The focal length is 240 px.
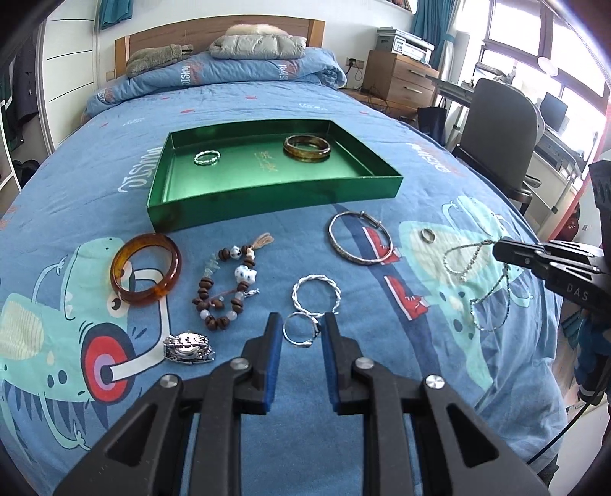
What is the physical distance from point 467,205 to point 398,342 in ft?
1.007

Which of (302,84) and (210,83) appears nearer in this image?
(210,83)

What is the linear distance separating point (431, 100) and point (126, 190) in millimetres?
2219

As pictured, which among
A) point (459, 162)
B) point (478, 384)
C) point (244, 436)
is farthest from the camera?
point (459, 162)

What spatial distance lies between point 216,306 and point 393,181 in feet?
0.826

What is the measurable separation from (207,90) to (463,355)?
1.195 m

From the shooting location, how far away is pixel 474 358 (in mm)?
167

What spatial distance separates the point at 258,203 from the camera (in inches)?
9.08

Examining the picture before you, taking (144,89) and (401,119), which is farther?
(401,119)

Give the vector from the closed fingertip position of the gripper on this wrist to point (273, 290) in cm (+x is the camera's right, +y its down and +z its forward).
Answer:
(-2.4, -0.8, 6.1)

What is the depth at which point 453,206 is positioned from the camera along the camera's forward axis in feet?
1.040

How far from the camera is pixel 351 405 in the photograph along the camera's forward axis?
2.48 inches

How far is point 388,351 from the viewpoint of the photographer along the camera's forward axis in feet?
0.544

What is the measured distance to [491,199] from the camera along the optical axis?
0.385 m

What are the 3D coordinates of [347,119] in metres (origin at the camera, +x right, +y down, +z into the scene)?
(0.128, -0.391, 0.574)

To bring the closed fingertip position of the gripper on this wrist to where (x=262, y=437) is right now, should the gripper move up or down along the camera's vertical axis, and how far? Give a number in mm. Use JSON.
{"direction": "down", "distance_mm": 84}

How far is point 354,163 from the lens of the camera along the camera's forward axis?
346mm

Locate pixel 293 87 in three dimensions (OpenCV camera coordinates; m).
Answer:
(-0.047, -0.859, 0.959)

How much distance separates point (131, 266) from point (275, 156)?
25.1 cm

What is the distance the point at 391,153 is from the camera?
16.58 inches

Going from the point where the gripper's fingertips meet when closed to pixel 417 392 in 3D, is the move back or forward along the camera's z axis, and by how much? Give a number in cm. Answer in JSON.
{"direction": "back", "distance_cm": 6.8}

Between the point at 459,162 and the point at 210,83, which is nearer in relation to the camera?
the point at 459,162

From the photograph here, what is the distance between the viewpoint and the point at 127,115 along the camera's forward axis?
22.10 inches

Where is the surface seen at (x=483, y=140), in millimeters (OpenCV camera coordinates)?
(863, -555, 766)

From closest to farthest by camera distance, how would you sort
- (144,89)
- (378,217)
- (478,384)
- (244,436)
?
1. (244,436)
2. (478,384)
3. (378,217)
4. (144,89)

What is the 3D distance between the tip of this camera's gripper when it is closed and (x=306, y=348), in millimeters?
45

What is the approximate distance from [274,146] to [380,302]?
0.293m
